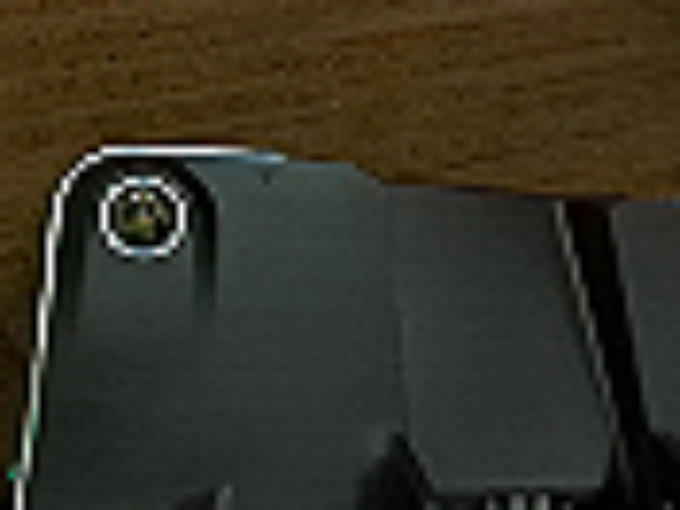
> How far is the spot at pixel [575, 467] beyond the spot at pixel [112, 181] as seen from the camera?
Approx. 9.0cm
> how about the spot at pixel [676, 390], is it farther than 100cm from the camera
No
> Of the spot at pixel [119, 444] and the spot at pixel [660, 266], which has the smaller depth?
The spot at pixel [119, 444]
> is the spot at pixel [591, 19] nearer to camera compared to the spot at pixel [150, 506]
No
